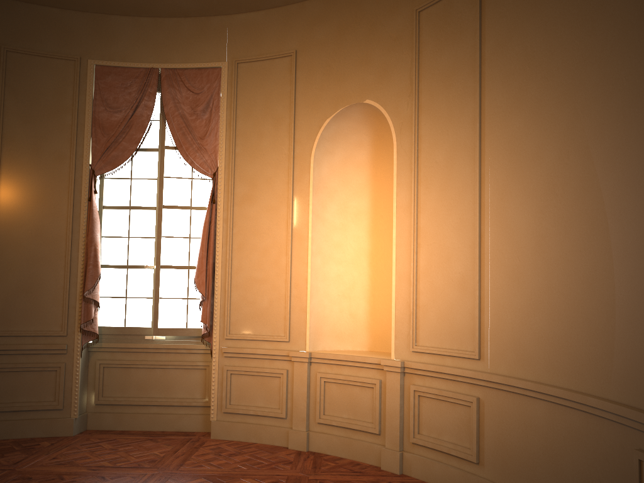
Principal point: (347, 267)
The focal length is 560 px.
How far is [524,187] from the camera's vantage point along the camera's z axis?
356cm

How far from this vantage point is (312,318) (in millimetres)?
5198

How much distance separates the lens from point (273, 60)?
5.52 metres

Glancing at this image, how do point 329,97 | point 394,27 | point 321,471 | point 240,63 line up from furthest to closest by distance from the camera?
point 240,63, point 329,97, point 394,27, point 321,471

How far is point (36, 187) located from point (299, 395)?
130 inches

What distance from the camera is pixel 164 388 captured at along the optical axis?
18.9 ft

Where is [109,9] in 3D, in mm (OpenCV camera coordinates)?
(-2412, -2610, 5652)

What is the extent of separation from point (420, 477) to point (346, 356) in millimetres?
1170

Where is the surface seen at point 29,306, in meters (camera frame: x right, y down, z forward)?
(-3.09, 0.38, 5.41)

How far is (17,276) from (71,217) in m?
0.75

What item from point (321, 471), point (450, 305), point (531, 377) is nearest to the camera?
point (531, 377)

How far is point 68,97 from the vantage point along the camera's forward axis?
5616 millimetres

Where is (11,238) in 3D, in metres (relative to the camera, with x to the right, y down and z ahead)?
(-3.25, -0.28, 5.39)

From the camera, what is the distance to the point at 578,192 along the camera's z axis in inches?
122

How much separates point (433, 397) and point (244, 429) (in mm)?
2056

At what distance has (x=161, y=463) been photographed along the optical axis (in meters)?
4.59

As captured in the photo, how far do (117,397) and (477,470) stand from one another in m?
3.77

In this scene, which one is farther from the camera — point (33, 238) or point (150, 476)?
point (33, 238)

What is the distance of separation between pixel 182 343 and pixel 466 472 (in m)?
3.19

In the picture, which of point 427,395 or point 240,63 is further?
point 240,63

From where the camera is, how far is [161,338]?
18.9ft

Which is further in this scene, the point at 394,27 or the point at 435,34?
the point at 394,27

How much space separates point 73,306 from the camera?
5.52 metres
